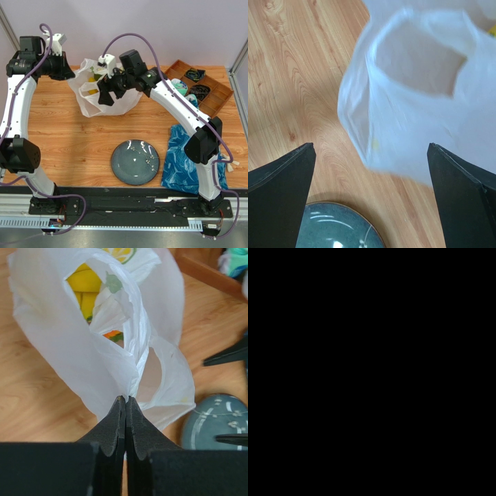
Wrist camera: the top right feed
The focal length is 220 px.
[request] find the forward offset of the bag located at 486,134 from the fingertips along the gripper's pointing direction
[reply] About 2.9 inches.
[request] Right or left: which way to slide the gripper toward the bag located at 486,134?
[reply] Right, judging by the image.
